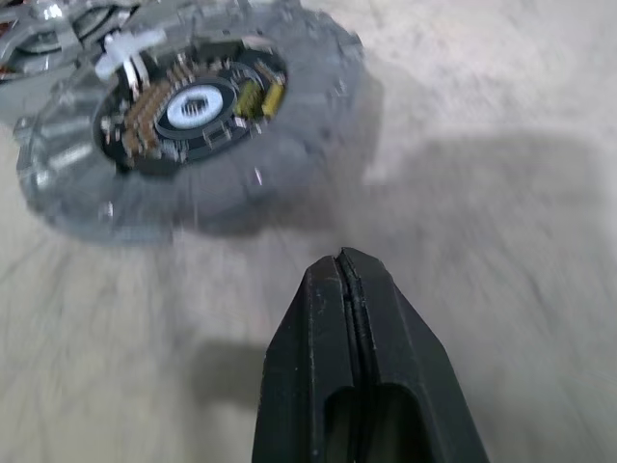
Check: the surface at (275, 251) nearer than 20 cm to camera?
Yep.
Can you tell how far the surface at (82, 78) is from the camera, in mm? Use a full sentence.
The camera is separated from the surface at (82, 78) by 135 mm.
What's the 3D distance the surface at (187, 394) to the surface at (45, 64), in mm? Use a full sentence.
The vector from the surface at (187, 394) to the surface at (45, 64) has a length of 138 mm.
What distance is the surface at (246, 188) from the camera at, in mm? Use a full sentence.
Looking through the camera, the surface at (246, 188) is about 110 mm away.
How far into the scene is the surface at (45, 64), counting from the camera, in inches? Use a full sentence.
The z-distance from the camera to the surface at (45, 64) is 6 in.
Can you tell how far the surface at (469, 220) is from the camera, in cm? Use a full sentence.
In camera coordinates, the surface at (469, 220) has a depth of 11 cm.
